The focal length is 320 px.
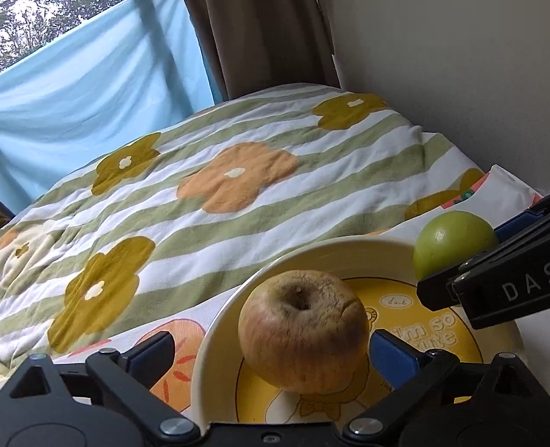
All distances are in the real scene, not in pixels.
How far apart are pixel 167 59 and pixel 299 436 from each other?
149.5cm

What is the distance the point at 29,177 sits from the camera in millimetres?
1207

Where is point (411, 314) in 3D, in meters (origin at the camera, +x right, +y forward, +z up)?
(0.095, 0.201, -0.061)

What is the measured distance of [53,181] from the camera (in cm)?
127.6

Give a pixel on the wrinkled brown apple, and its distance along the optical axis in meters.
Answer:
(303, 333), 0.146 meters

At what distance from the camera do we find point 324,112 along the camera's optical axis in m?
0.915

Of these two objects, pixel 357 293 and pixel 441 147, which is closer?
pixel 357 293

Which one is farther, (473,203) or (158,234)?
(158,234)

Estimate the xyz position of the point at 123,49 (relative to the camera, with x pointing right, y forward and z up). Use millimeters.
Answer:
(-641, 1128, 776)

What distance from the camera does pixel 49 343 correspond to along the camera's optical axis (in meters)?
0.508

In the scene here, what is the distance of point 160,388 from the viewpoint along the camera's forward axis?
207 mm

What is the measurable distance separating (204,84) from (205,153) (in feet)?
2.209

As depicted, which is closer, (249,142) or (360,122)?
(360,122)

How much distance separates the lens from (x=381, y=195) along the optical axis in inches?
22.72

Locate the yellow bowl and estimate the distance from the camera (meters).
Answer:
(463,344), 0.173 meters

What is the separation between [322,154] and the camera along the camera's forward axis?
746 mm

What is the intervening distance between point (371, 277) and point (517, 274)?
0.154 m

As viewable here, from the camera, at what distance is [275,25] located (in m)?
1.160

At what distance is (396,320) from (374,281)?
0.120 ft
